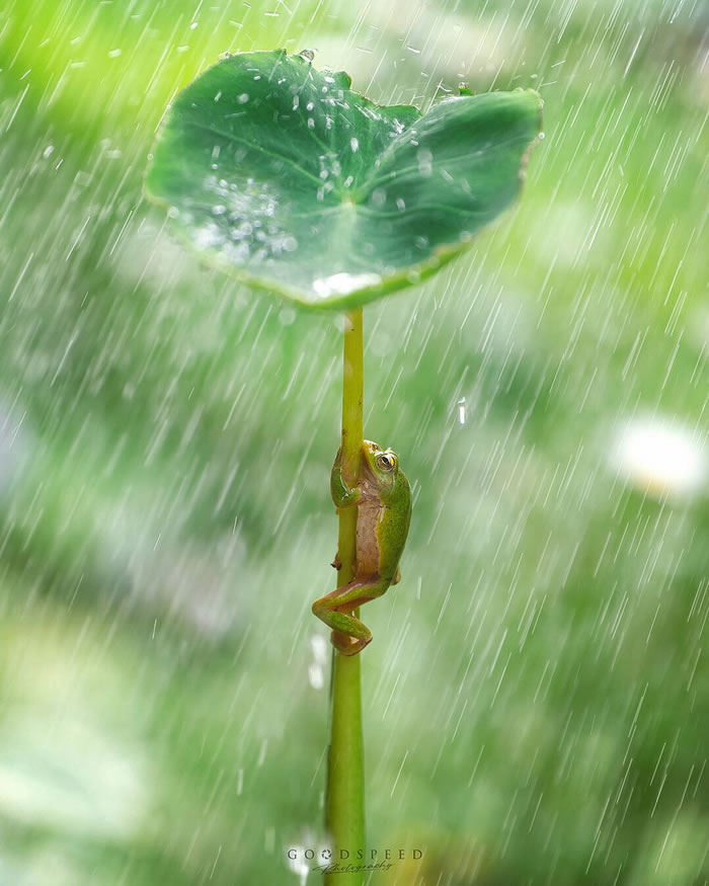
**Question:** What's the range from the camera to point column 349, row 680?
**Answer:** 210 mm

**Question:** Depth of the frog located at column 371, row 541 from the viewer?
**Answer:** 210 mm

**Question:** Please report the distance between the lens and the green leaf located at column 331, row 177.
**Answer:** 202 mm

